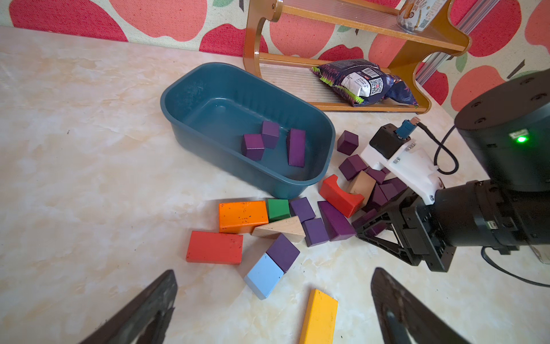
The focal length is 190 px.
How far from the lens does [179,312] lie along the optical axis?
0.192 m

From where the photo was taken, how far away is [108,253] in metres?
0.203

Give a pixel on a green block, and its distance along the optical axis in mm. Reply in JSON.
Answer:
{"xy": [278, 209], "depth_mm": 266}

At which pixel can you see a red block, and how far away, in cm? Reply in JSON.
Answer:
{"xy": [214, 247], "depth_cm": 21.8}

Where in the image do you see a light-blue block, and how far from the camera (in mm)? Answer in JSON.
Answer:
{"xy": [264, 279], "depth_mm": 201}

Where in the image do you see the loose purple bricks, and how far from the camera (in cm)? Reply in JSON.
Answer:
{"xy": [315, 230], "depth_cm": 26.2}

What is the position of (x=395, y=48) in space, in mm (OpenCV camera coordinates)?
(389, -355, 606)

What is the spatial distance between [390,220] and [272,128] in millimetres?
209

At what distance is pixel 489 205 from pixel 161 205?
33.5 cm

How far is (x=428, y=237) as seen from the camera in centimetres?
18.6

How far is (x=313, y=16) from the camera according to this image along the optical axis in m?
0.302

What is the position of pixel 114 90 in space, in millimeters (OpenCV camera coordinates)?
(-264, -122, 323)

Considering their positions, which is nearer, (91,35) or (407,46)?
(91,35)

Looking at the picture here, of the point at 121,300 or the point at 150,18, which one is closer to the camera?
the point at 121,300

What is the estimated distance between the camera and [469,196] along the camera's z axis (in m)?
0.178

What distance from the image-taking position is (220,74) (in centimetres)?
33.8

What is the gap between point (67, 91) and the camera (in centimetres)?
29.8

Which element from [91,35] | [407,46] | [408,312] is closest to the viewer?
[408,312]

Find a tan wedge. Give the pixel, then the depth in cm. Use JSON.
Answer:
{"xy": [283, 229], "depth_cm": 23.6}

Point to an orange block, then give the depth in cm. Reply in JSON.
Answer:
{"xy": [242, 216], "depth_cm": 23.1}

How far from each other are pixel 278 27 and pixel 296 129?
301mm

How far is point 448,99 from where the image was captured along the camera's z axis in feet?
2.200

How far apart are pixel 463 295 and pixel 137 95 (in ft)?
1.933
